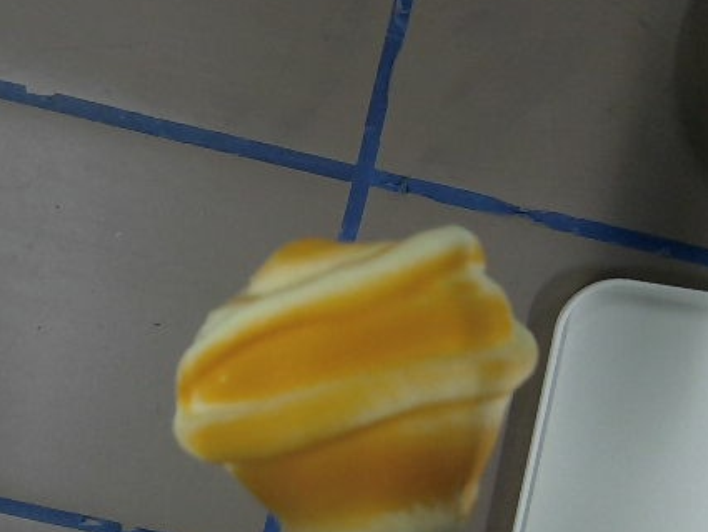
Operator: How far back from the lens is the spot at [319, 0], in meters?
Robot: 0.41 meters
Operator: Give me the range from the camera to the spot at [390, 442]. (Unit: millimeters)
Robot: 116 millimeters
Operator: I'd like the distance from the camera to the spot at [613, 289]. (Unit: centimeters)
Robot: 45 centimeters
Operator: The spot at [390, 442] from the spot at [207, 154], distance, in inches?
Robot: 13 inches
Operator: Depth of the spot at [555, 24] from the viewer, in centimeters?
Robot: 43 centimeters
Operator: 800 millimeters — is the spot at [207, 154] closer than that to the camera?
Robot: yep
